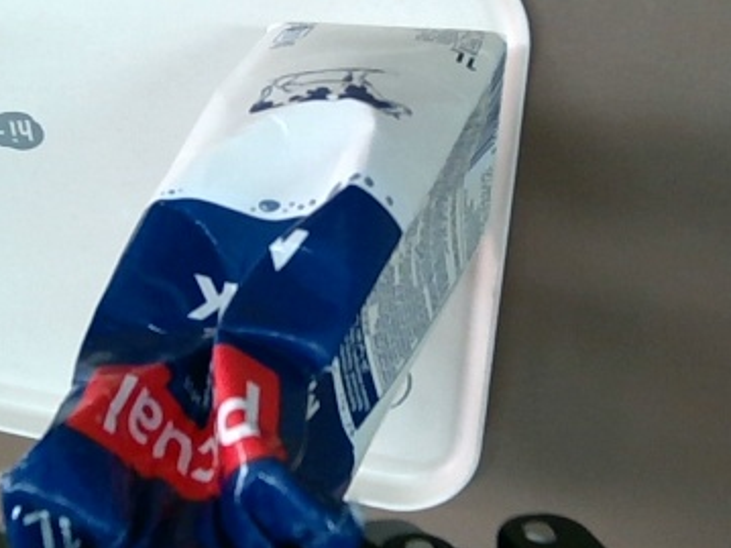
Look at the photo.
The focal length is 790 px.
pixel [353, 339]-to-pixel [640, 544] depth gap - 18.9cm.
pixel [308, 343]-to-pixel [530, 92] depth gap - 13.8cm.
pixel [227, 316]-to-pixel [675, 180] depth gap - 14.5cm.
